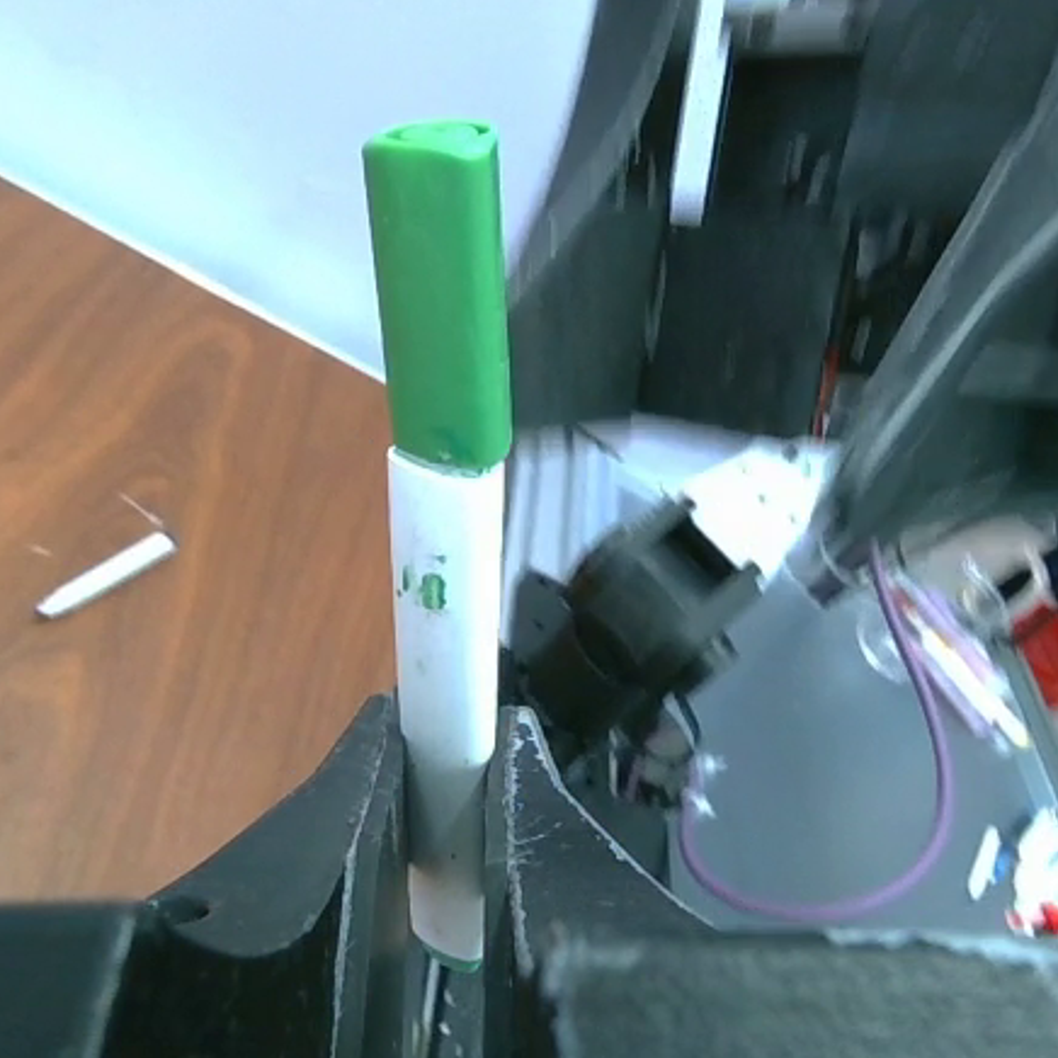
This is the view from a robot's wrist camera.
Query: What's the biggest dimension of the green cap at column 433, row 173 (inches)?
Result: 1.2 in
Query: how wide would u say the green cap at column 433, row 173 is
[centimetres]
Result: 1.1 cm
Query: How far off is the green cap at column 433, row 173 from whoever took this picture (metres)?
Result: 0.080 m
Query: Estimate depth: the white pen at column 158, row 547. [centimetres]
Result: 48.6 cm
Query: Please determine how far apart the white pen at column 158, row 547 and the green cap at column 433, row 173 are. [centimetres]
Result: 44.2 cm
